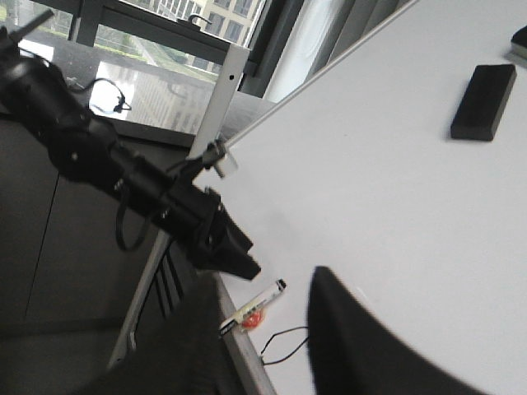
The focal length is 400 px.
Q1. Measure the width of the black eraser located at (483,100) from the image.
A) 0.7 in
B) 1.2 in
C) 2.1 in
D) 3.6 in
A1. C

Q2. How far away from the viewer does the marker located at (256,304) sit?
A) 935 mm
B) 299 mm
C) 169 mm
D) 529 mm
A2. D

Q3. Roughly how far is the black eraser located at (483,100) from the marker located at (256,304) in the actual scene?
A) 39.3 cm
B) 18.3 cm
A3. A

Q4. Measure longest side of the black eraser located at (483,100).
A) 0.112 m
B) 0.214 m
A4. A

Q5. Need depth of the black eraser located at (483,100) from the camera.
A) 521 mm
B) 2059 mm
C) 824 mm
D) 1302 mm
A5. A

